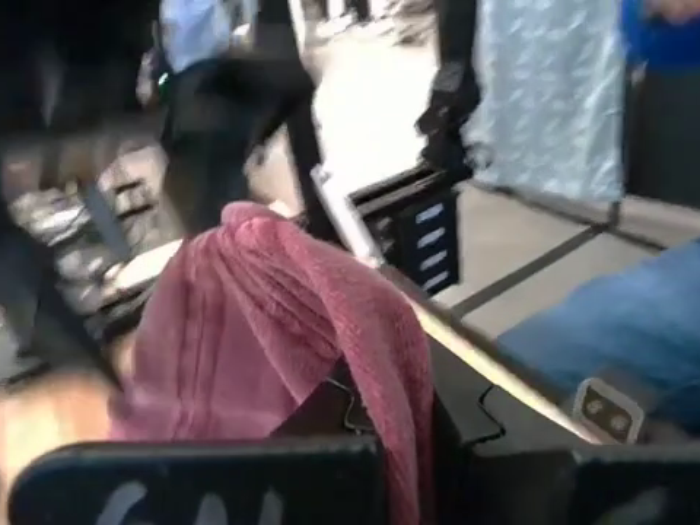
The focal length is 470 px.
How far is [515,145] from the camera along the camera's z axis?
255.9cm

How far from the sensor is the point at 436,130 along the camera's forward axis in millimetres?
743

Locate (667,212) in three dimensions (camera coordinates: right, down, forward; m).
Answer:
(1.440, -0.229, 2.095)

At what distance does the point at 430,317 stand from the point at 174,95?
0.382m

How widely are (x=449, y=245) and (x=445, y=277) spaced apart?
0.191 feet

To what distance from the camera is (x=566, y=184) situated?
2388mm

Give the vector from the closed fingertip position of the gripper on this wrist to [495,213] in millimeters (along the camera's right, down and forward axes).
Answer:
(754, -278, 2369)

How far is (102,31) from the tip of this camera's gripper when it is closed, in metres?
0.128

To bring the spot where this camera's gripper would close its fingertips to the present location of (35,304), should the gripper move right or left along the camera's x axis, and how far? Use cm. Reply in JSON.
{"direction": "left", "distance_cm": 10.4}

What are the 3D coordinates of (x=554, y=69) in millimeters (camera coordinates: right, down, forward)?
(948, -894, 2157)

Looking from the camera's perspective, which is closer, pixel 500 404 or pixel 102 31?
pixel 500 404

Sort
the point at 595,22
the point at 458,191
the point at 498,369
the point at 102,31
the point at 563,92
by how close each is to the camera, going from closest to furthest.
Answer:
the point at 102,31, the point at 498,369, the point at 458,191, the point at 595,22, the point at 563,92

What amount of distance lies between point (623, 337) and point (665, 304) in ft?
0.220

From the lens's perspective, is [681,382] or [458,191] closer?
[681,382]

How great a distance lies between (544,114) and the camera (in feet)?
7.587

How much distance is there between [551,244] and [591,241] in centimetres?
17.1

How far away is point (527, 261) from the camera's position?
204.6 cm

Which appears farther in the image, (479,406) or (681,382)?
(681,382)

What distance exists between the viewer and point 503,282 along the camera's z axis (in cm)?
195.2

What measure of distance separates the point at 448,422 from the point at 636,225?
2.456 m

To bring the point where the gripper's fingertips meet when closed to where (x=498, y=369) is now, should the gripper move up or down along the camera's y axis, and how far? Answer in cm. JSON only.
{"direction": "down", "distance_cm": 7.8}

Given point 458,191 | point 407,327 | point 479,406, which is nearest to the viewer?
point 479,406

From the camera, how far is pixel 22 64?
5.22 inches

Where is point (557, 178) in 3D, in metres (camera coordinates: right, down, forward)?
(1.076, -0.434, 2.416)

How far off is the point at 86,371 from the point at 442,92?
0.670 m

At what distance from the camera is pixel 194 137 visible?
18.1 cm

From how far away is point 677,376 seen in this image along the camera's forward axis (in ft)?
1.773
